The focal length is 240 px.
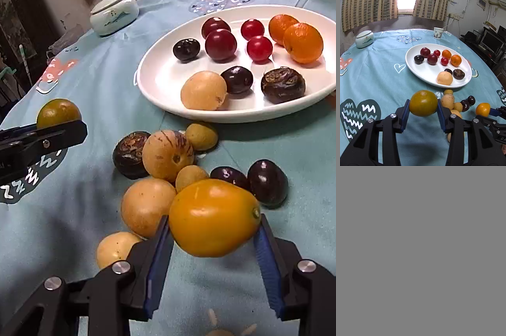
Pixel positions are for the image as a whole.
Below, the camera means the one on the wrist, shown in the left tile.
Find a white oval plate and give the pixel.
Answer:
[332,76]

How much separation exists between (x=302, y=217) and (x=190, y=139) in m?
0.11

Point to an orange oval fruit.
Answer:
[213,216]

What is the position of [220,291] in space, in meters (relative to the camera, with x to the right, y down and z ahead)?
(0.031, 0.080, 0.139)

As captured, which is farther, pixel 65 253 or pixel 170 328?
pixel 65 253

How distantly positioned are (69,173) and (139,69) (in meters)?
0.15

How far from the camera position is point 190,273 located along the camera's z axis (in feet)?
0.51

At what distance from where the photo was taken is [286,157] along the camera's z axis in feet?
0.57

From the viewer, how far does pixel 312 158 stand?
163mm

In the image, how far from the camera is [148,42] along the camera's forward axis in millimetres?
411

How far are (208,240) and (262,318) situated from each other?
75mm

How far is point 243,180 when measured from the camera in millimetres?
159

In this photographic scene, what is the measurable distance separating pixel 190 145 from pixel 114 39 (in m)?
0.45

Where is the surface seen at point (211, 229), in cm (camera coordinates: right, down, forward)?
(1.7, 2.5, 9.6)

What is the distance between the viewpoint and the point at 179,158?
0.610 feet

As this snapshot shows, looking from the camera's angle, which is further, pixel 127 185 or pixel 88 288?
pixel 127 185

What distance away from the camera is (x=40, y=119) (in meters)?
0.17

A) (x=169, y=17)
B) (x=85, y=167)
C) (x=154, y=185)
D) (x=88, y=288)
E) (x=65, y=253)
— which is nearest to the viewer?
(x=88, y=288)

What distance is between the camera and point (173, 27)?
417 mm
